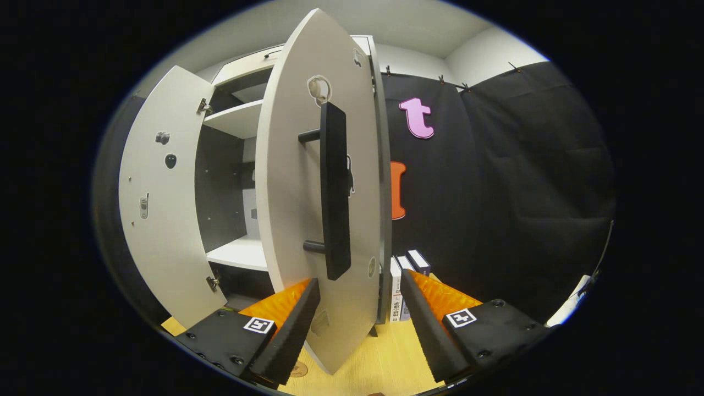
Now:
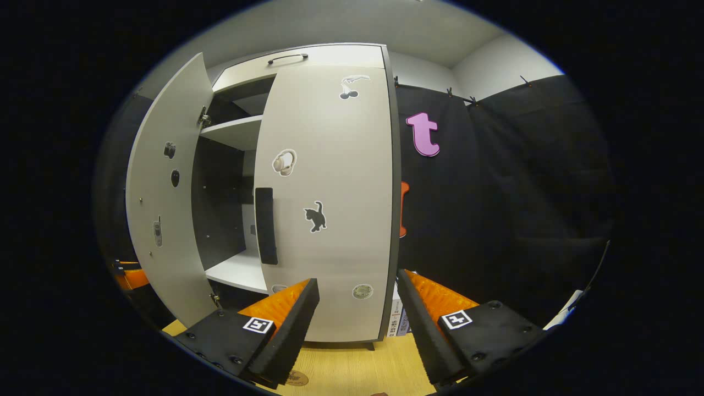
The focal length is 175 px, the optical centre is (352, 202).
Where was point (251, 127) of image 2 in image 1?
[251, 112]
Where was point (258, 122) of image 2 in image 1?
[258, 106]
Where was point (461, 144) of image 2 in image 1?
[455, 127]
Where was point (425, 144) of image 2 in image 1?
[419, 127]
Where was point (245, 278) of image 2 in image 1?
[246, 258]
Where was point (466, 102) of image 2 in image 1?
[459, 88]
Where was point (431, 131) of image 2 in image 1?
[424, 114]
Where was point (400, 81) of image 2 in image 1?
[393, 70]
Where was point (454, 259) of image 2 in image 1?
[456, 241]
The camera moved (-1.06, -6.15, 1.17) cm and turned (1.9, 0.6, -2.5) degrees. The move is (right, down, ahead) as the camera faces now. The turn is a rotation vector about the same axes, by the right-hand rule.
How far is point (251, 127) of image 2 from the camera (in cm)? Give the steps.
In image 1: (251, 112)
Lens distortion: too large to triangulate
Estimated depth ≈ 35.1 cm
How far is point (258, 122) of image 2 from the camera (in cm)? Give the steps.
In image 1: (258, 106)
Lens distortion: too large to triangulate
Estimated depth ≈ 33.2 cm
